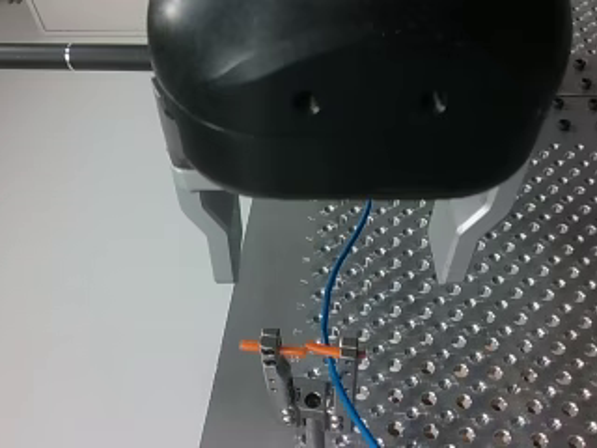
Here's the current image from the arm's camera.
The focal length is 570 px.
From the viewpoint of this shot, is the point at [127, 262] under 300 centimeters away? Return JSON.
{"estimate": true}
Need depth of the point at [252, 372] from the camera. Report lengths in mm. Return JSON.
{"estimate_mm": 354}
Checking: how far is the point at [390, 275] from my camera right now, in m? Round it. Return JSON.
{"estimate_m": 0.40}
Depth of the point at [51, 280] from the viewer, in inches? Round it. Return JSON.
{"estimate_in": 51}
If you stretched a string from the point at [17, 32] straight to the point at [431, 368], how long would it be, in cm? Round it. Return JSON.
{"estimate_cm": 204}
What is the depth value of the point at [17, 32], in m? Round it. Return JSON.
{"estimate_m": 1.94}
